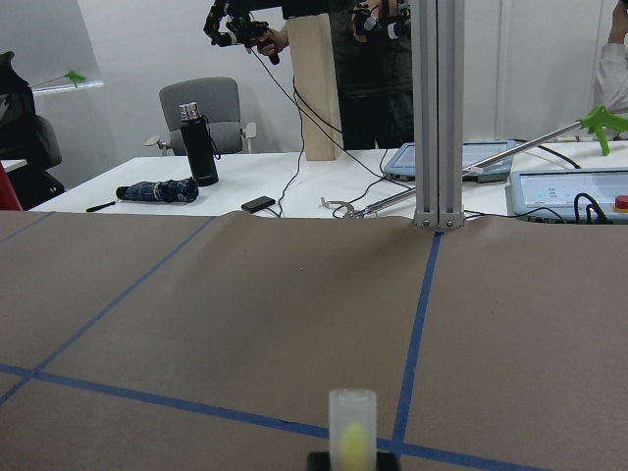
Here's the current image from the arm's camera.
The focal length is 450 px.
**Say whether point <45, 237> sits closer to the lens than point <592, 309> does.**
nope

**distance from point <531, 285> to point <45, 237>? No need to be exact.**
roughly 82 centimetres

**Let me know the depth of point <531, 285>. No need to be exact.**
roughly 52 centimetres

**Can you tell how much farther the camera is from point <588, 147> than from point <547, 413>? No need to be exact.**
roughly 79 centimetres

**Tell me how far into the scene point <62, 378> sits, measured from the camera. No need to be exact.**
roughly 49 centimetres

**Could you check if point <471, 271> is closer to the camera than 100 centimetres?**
yep

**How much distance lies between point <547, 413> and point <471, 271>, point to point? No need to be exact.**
roughly 22 centimetres

